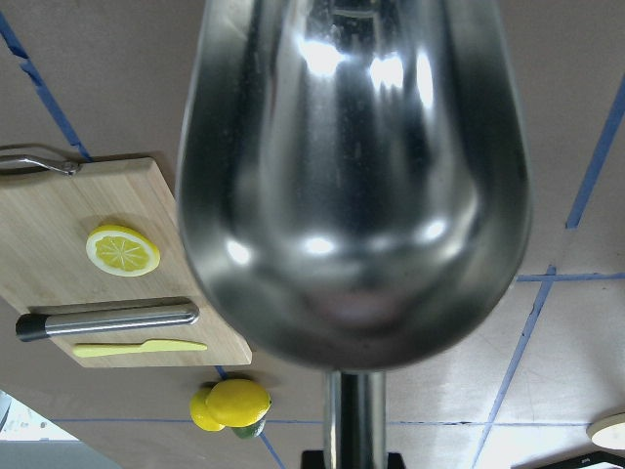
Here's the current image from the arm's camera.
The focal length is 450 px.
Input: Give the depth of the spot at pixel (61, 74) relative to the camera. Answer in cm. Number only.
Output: 31.0
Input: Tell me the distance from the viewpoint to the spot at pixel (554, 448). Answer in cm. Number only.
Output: 81.0
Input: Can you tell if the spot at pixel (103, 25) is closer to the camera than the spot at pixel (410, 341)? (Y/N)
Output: N
